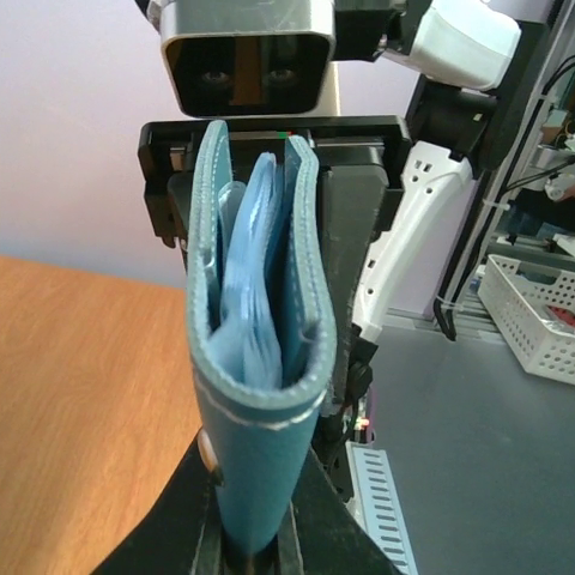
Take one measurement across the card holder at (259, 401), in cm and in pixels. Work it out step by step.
Actual size: about 1.7 cm
Edges: (188, 341), (335, 328)
Apparent size = sqrt((335 - 188)^2 + (341 - 328)^2) = 148 px
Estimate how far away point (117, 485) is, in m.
0.435
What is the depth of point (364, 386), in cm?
45.9
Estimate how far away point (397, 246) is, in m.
0.437
